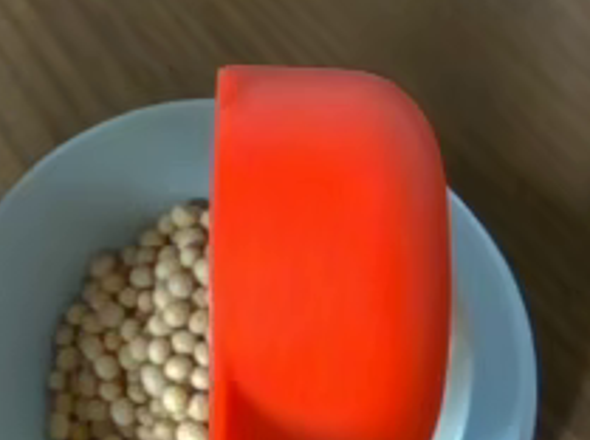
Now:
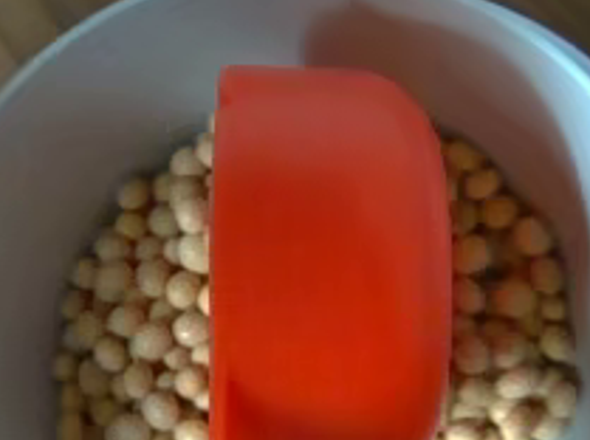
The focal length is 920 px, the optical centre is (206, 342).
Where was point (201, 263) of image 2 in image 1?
[157, 306]
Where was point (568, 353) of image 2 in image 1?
hidden
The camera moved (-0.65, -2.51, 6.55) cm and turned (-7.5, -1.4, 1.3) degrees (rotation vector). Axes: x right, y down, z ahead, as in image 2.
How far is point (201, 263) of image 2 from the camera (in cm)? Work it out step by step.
Match in image 1: (157, 306)
Lens distortion: small
Without the rotation = (157, 306) rotated by (7.5, 1.4, -1.3) degrees = (177, 185)
Disparity in y = 185 - 263 = -78 px
Pixels from centre = 185 - 342 = -157 px
Depth = (focal length · move down - pixels from centre · move ahead) / disparity = (920 · (-2.51) - (-157) · 6.55) / (-78) = (-2309.2 - (-1028.35)) / (-78) = -1280.85 / (-78) = 16.4 cm
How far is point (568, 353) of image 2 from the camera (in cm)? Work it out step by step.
Match in image 1: hidden, so can't triangulate
Depth ≈ 15.6 cm
